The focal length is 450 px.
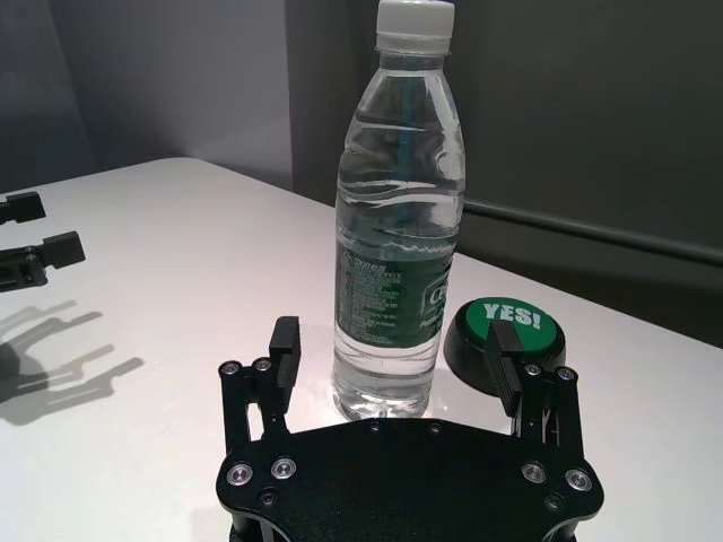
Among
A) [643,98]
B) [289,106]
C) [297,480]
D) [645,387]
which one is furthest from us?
[643,98]

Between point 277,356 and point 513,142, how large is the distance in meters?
0.743

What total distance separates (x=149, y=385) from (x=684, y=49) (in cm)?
75.5

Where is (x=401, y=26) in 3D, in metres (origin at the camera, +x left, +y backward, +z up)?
(-0.013, -0.150, 0.084)

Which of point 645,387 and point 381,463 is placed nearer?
point 381,463

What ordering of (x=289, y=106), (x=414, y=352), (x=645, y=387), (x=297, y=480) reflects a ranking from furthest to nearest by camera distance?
(x=289, y=106)
(x=645, y=387)
(x=414, y=352)
(x=297, y=480)

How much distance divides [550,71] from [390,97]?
0.665 m

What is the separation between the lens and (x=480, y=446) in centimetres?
10.9

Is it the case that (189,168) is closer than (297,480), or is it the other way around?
(297,480)

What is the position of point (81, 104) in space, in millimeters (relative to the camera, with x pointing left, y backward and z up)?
(541, -846, 329)

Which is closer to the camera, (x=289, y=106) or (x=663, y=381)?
(x=663, y=381)

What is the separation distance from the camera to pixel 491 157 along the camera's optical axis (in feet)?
2.692

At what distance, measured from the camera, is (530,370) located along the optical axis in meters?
0.146

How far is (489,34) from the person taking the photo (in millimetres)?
731

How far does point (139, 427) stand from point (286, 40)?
1.559 feet

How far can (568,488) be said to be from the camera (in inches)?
3.92

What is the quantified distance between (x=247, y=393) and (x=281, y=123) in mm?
516

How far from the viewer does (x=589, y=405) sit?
0.278 meters

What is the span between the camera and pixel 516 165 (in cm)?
80.1

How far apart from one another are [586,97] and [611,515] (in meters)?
0.656

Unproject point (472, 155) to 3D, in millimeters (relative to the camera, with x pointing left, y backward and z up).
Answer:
(-205, -841, 228)

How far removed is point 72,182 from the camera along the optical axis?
67.1 cm

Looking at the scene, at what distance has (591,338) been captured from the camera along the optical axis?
0.335 m
